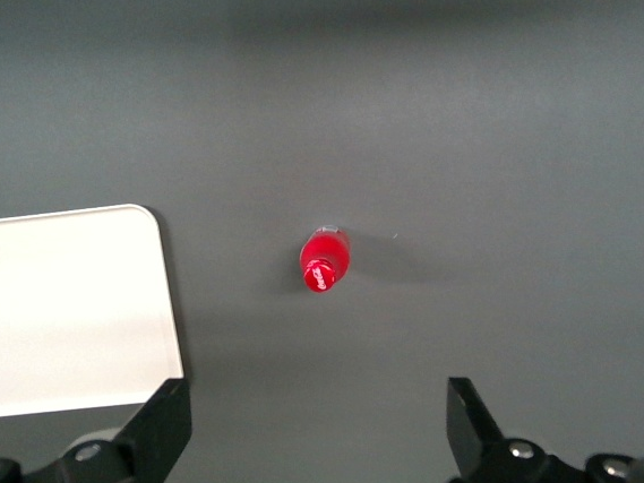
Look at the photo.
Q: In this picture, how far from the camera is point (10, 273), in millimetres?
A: 595 mm or so.
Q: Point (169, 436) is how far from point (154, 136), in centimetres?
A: I get 50.1 cm.
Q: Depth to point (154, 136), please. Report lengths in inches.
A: Roughly 22.1 in from the viewpoint.
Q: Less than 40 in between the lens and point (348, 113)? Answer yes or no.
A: yes
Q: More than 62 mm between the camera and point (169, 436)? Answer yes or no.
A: yes
